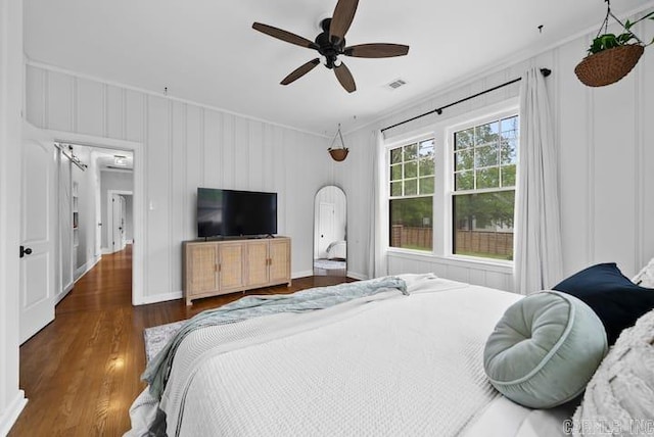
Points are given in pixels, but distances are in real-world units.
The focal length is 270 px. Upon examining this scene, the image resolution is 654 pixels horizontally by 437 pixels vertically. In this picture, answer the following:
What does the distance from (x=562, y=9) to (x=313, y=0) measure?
2.04m

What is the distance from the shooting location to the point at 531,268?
2641 millimetres

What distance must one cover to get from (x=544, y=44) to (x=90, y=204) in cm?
880

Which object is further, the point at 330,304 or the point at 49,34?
the point at 49,34

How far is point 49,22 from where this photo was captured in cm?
236

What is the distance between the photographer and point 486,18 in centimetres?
230

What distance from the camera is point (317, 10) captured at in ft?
7.24

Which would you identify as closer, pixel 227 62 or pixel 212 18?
pixel 212 18

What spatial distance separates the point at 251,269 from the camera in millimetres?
4105

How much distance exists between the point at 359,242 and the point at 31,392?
4.14 meters

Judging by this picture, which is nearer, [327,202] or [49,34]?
[49,34]

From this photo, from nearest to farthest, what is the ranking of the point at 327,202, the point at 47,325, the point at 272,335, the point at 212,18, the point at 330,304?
1. the point at 272,335
2. the point at 330,304
3. the point at 212,18
4. the point at 47,325
5. the point at 327,202

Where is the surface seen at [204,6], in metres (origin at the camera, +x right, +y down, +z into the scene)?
(-0.99, -1.71, 2.17)

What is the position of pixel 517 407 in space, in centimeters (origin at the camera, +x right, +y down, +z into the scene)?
(53, 53, 75)

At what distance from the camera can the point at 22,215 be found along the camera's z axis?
2504mm

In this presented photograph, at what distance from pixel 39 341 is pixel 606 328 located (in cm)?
401

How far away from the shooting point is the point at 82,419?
1.57 m

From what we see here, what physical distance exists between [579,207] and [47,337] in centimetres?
518

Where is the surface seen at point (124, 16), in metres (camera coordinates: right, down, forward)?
(-1.72, -1.71, 2.28)

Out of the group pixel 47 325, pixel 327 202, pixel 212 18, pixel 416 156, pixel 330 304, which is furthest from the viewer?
pixel 327 202

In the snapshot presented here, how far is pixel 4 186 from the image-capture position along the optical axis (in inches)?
58.9

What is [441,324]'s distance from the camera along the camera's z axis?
1334 millimetres

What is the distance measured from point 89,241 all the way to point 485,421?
8.09 m
